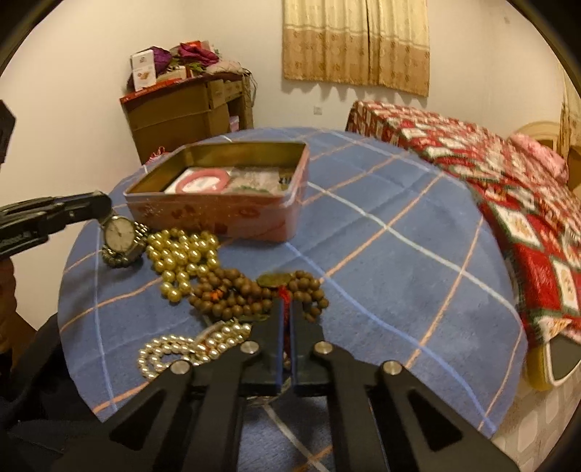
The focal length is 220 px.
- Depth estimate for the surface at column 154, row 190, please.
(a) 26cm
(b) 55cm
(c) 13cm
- a
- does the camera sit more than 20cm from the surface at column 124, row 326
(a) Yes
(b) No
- b
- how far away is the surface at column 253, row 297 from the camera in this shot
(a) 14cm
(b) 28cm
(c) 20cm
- a
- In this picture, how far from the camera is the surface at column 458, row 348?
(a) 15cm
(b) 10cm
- b
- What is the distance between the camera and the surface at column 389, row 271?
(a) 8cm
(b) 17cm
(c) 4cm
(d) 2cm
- b
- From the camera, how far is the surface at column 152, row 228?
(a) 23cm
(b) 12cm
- a
